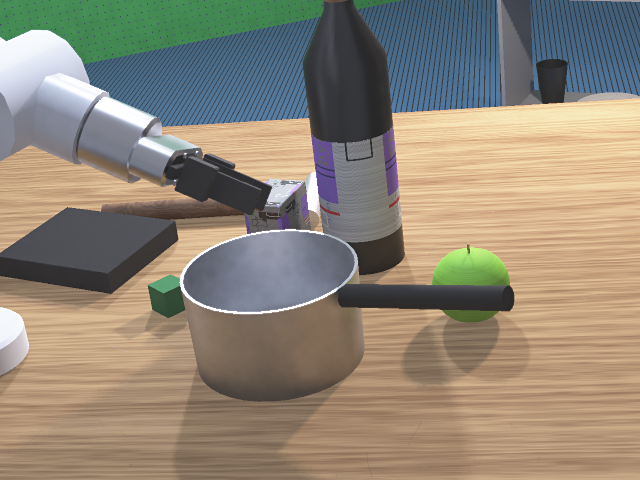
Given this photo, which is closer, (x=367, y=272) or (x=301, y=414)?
(x=301, y=414)

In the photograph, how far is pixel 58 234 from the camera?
1.48m

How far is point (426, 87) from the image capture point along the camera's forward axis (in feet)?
13.52

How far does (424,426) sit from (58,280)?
516mm

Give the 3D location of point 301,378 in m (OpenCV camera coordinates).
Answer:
(-0.017, 0.127, 1.151)

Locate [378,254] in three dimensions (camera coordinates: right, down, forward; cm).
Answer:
(6.3, 1.6, 135.5)

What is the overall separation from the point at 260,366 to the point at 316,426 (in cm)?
7.7

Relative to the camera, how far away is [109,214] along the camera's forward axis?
1.52m

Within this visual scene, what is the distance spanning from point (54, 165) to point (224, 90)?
2592mm

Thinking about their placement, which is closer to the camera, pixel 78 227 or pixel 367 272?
pixel 367 272

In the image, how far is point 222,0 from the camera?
4858mm

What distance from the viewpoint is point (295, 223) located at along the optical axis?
4.472ft

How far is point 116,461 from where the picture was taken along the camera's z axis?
1.10 meters

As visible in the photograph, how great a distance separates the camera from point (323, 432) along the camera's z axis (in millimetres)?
1105

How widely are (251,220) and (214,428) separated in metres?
0.29

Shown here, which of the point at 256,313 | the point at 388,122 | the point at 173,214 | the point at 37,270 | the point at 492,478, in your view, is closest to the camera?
the point at 492,478

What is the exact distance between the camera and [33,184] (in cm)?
170.7
